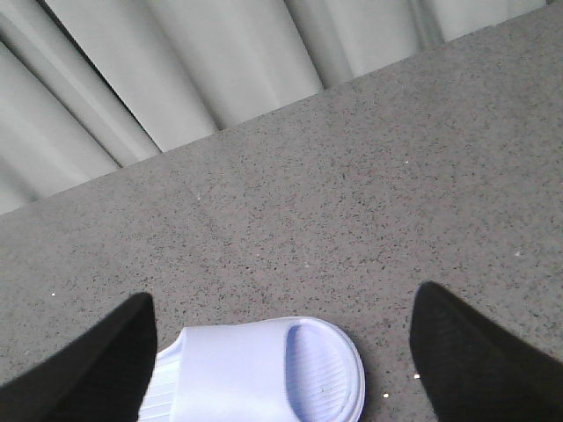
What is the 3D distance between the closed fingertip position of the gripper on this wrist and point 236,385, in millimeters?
195

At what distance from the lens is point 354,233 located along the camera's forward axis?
0.40m

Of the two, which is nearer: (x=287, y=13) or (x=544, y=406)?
(x=544, y=406)

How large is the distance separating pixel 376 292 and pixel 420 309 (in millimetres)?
249

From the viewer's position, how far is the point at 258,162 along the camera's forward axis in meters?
0.55

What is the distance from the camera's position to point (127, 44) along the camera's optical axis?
55.3cm

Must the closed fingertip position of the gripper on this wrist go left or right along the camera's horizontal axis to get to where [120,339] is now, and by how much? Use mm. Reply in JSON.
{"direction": "left", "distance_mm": 35}

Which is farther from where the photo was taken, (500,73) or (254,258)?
(500,73)

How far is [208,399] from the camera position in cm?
28.4

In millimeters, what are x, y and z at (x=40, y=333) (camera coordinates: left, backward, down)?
(271, -480, 146)

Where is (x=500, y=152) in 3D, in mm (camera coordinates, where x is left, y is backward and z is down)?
(-200, -402, -46)

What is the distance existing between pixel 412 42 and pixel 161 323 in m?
0.47

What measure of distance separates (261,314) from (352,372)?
11.7cm

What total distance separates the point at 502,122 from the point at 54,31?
53.2 cm

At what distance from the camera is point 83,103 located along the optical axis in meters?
0.61

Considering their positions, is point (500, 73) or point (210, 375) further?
point (500, 73)

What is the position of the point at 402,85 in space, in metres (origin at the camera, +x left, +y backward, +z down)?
(-0.146, -0.538, -0.144)

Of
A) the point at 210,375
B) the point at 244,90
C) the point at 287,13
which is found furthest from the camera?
the point at 244,90

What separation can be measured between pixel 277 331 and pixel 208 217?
225 mm

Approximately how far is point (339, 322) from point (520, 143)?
0.24 metres

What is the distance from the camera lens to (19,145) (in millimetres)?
660

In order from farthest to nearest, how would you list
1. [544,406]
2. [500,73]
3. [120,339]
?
[500,73]
[120,339]
[544,406]

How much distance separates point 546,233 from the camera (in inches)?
12.93

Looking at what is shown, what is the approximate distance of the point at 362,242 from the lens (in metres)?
0.39

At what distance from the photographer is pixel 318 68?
1.964ft

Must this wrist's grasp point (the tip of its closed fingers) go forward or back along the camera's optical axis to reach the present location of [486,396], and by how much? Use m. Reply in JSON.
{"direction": "back", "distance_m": 0.038}

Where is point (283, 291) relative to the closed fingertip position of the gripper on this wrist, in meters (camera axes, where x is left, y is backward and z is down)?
(0.002, -0.271, 0.049)
